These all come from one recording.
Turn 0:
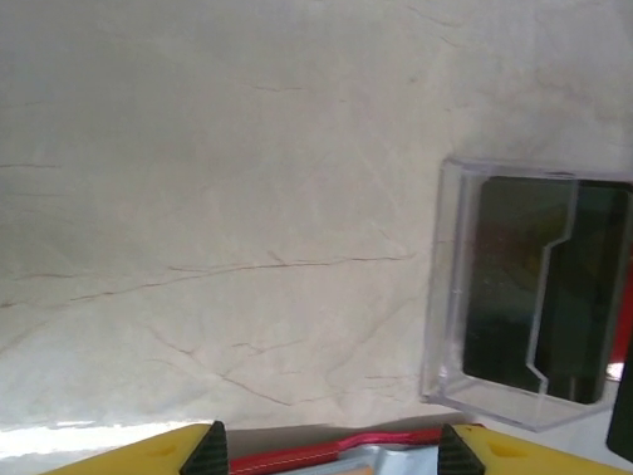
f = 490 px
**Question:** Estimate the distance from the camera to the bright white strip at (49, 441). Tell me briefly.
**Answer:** 125 millimeters, roughly.

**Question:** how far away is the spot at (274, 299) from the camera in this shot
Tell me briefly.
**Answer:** 160 millimeters.

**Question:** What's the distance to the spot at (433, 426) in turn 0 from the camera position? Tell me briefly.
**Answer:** Approximately 225 millimeters.

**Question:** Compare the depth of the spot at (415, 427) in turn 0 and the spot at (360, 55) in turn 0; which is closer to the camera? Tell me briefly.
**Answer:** The spot at (360, 55) in turn 0 is closest.

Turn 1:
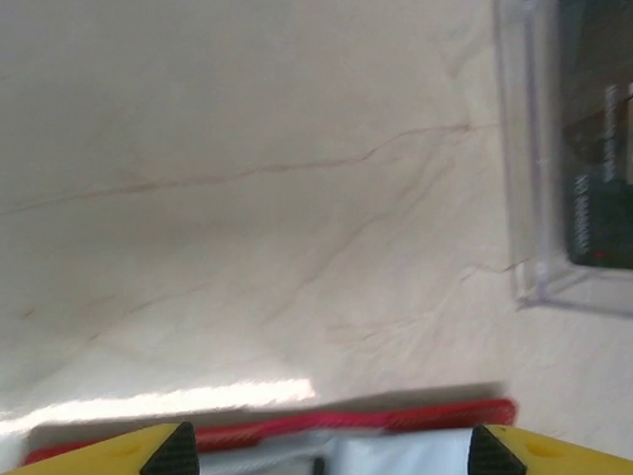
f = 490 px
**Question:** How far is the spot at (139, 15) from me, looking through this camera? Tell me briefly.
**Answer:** Estimated at 111 millimeters.

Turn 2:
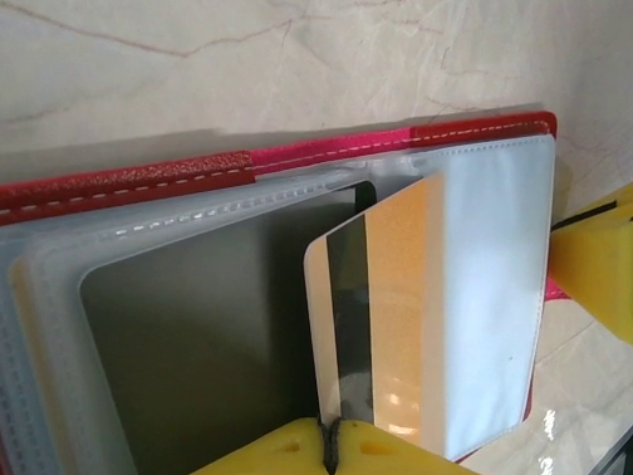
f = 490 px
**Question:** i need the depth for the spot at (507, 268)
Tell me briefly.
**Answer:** The camera is 134 millimeters from the spot at (507, 268).

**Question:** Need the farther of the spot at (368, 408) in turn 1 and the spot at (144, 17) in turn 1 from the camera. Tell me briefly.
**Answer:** The spot at (368, 408) in turn 1, I'd say.

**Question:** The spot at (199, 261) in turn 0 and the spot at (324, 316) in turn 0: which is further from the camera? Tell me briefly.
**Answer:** Probably the spot at (324, 316) in turn 0.

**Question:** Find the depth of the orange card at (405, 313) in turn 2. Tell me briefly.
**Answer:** Looks like 108 millimeters.

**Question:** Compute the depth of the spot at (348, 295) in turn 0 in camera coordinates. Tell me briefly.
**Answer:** It's 179 millimeters away.

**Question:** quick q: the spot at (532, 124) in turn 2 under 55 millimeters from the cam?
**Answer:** no

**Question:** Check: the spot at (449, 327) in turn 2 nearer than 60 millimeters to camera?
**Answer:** no

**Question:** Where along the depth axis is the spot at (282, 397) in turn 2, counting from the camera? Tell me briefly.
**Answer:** Roughly 97 millimeters from the viewpoint.

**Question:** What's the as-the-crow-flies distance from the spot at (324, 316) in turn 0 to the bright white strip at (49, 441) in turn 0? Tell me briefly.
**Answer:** I get 90 millimeters.

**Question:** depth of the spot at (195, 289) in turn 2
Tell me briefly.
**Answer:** That's 83 millimeters.

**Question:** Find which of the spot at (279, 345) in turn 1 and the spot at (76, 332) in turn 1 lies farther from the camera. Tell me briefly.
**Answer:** The spot at (279, 345) in turn 1 is the farther one.

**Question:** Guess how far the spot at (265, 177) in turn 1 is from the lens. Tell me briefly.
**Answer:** 129 millimeters.

